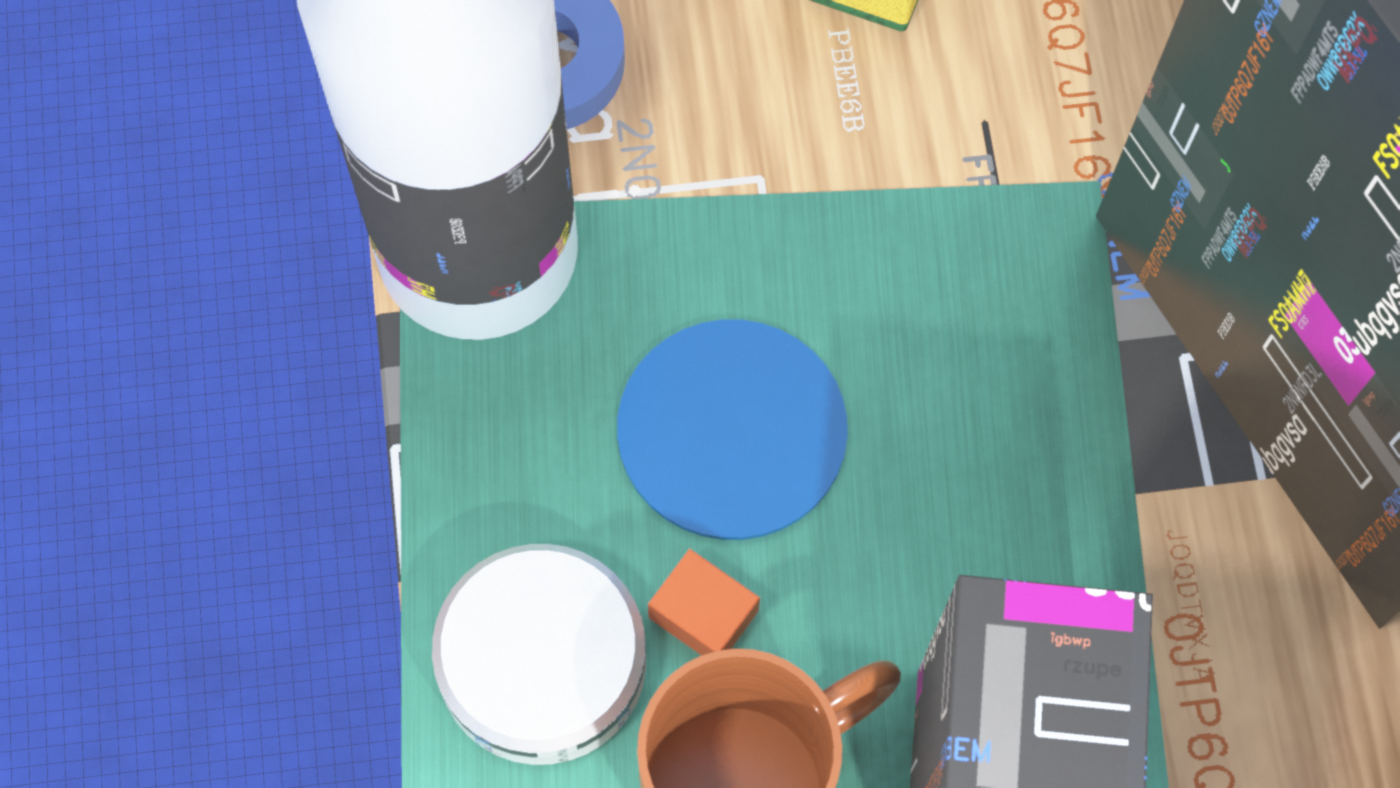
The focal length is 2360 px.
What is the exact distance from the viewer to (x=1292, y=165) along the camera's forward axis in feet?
2.76

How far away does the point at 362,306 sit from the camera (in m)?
1.95

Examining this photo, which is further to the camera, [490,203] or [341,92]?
[490,203]

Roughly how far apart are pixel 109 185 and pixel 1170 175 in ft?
4.09

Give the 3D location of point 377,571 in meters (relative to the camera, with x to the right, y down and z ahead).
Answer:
(-0.256, 0.141, 1.871)

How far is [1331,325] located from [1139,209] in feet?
0.44

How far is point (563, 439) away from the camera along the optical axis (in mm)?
1002

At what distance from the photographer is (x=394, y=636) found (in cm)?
185.4

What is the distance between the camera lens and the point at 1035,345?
101.8 cm

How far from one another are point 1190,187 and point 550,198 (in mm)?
253

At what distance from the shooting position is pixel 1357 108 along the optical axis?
2.558 feet

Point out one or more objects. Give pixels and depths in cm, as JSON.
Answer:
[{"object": "mug", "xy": [753, 722], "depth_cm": 95.8}, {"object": "coaster", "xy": [732, 429], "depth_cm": 100.0}]

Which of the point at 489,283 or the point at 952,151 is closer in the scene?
the point at 489,283

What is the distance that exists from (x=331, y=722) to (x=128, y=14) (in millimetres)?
653

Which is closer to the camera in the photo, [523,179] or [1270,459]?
[523,179]

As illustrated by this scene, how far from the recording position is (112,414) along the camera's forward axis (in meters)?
1.91

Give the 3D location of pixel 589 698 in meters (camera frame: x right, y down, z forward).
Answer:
(-0.044, 0.120, 0.929)

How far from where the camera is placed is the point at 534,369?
1.01 m
